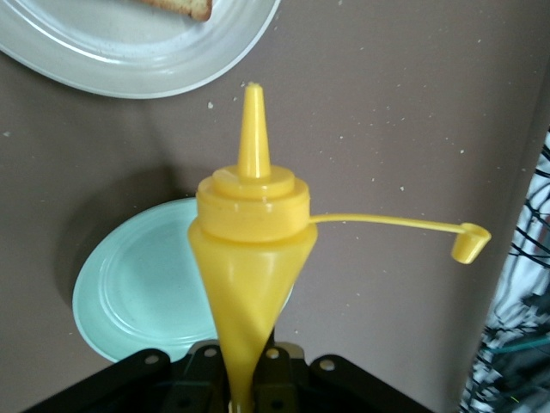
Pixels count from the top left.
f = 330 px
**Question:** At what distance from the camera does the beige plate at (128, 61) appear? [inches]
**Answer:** Roughly 8.4 in.

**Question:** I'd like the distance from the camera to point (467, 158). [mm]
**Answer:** Roughly 401 mm from the viewpoint.

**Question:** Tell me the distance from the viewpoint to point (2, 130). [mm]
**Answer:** Maybe 214 mm.

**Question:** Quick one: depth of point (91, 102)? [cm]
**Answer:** 22.5 cm from the camera.

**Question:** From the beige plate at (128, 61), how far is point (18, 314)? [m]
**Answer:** approx 0.227 m

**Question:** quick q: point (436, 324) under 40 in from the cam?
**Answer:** yep

